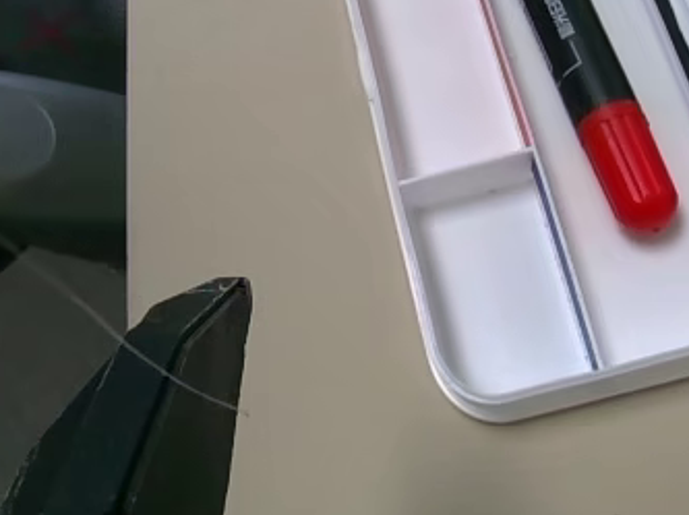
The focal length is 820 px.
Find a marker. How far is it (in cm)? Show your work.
Position in the image: (611, 125)
Edges: (550, 59), (604, 34)
Span in the image = √((604 − 550)² + (59 − 34)²) = 60 px
Real span ≈ 1.6 cm
Distance from the camera = focal length × real span / span in the image = 820 × 1.6 / 60 = 21.9 cm
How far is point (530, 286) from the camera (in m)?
0.203
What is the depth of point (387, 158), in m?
0.218
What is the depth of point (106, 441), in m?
0.081
